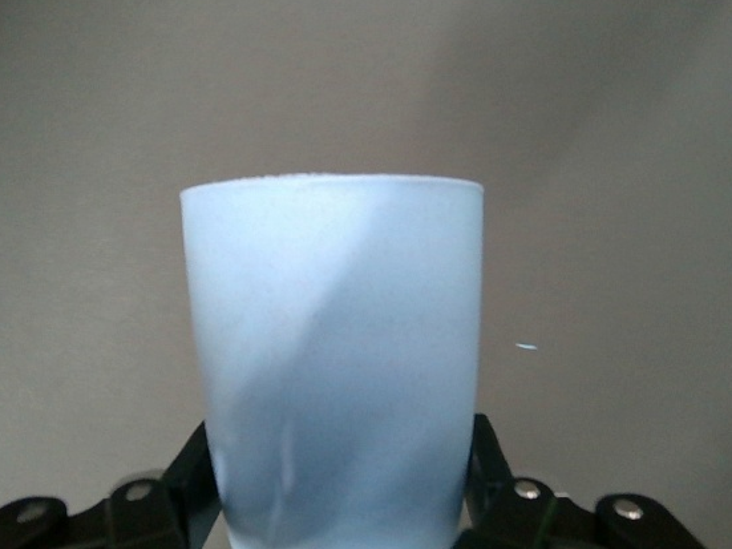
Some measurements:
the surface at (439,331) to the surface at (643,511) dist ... 53 mm
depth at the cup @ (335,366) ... 112 mm
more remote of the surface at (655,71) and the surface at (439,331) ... the surface at (655,71)
